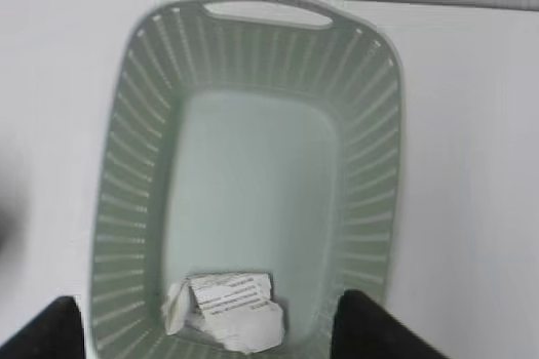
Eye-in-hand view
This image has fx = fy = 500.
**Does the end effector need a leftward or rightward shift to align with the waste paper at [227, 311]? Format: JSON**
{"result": "right"}

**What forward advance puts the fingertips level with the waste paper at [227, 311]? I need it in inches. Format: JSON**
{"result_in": 6.9}

